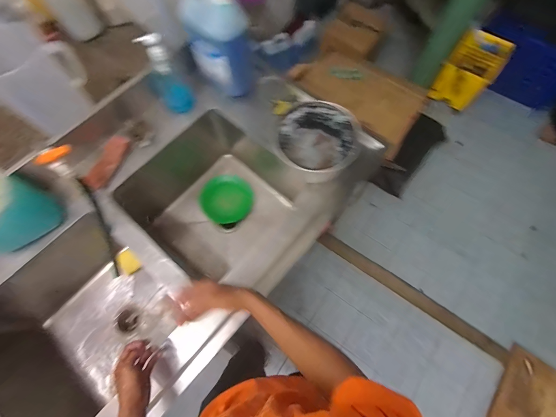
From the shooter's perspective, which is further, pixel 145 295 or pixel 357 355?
pixel 357 355

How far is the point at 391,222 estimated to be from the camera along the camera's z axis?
5.783ft

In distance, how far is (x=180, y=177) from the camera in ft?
3.49

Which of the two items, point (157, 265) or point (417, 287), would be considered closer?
point (157, 265)

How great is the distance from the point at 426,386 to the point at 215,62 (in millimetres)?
1733

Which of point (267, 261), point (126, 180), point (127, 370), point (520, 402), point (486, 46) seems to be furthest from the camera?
point (486, 46)

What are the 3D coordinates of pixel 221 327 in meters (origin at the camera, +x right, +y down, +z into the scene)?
(-0.143, 0.301, 0.694)

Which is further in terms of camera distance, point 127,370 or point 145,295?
point 145,295

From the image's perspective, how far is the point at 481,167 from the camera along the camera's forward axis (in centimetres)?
189.4

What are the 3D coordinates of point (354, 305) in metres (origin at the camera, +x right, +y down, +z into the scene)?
(0.397, 0.503, 1.415)

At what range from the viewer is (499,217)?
167.7cm

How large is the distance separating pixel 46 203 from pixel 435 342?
177.3 centimetres

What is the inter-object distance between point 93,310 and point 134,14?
1281 millimetres

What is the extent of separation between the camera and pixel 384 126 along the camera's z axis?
1440 mm

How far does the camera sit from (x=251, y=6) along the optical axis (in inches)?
67.62

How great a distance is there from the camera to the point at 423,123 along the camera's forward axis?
1467 millimetres

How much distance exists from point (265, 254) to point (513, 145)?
1978 mm

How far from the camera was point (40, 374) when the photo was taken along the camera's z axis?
87.2cm

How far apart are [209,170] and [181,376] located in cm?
77.8

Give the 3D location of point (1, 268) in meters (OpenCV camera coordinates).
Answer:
(-0.767, 0.166, 0.758)

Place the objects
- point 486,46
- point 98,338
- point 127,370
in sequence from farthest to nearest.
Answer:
point 486,46 > point 98,338 > point 127,370

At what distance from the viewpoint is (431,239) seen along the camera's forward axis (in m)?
1.63

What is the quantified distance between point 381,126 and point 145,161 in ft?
3.81
